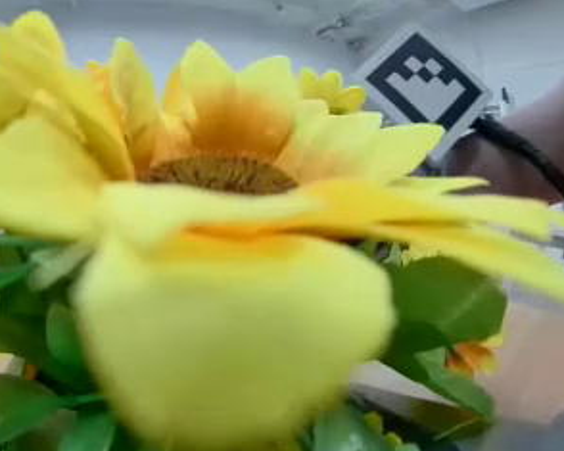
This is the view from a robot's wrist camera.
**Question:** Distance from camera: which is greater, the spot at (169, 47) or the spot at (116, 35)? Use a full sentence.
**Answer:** Of the two, the spot at (169, 47) and the spot at (116, 35), the farther is the spot at (169, 47).

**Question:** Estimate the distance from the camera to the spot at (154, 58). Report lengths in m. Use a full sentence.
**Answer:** The distance from the camera to the spot at (154, 58) is 2.78 meters.

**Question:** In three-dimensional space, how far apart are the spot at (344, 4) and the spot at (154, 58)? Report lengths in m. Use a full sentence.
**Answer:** The actual distance between the spot at (344, 4) and the spot at (154, 58) is close to 2.65 meters.

